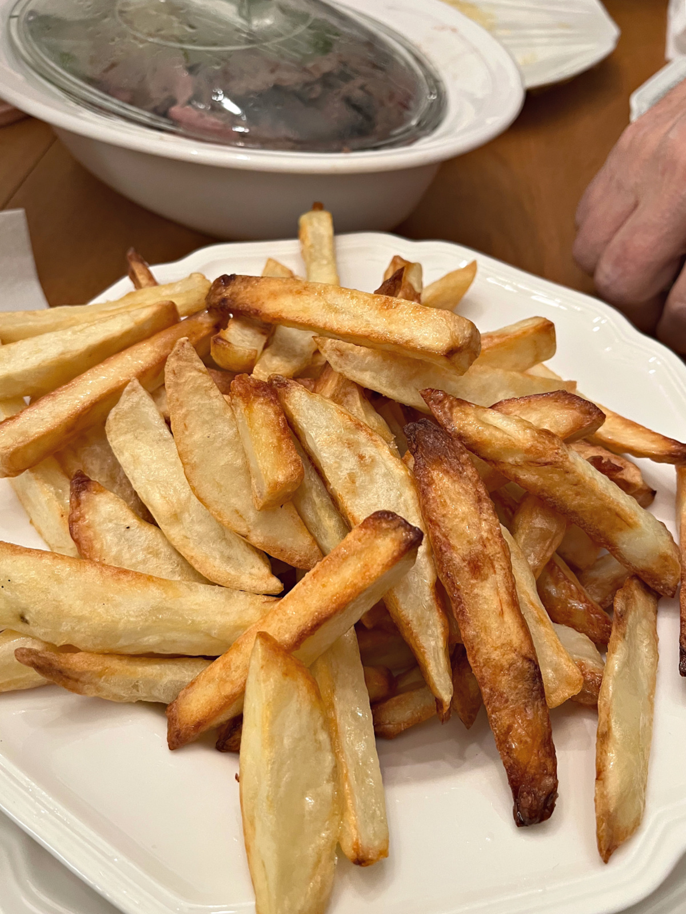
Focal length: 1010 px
[request] I'd like the distance from the camera to the thick cut fry near (487, 614).
[reply] 8.9 in.
